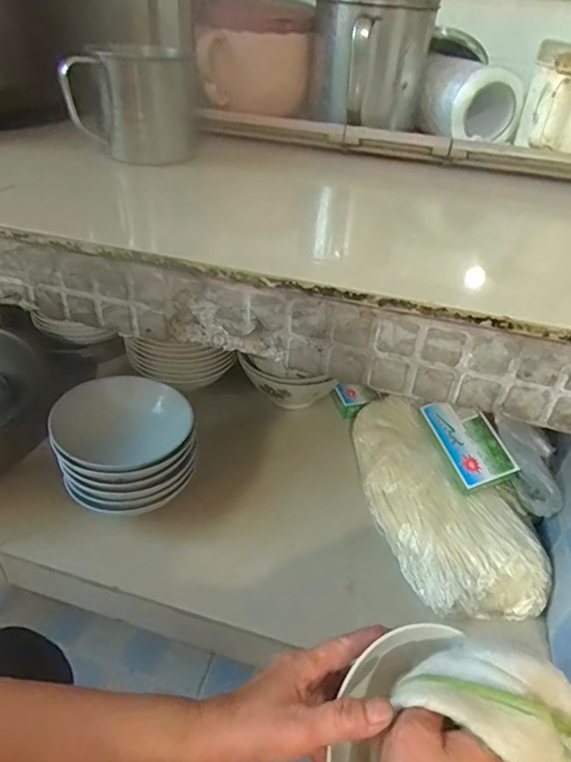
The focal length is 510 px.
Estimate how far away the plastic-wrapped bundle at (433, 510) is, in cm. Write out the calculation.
Endpoints: (386, 397), (508, 620)
Actual span ≈ 30.7 cm
Span in pixels = √((508 - 386)² + (620 - 397)²) = 254 px
Distance from the camera = focal length × actual span / span in pixels = 510 × 30.7 / 254 = 61.6 cm
